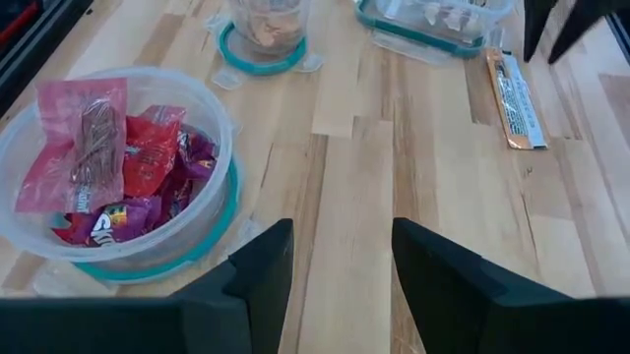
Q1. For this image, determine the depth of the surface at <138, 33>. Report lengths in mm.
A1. 400

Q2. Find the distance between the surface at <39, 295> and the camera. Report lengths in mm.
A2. 248

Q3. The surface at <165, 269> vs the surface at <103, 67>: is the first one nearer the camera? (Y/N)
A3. Y.

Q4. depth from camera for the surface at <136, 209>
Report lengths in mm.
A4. 210

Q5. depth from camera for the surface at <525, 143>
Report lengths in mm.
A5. 350

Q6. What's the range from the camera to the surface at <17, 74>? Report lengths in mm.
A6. 343

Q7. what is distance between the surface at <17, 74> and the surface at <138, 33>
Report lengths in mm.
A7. 134

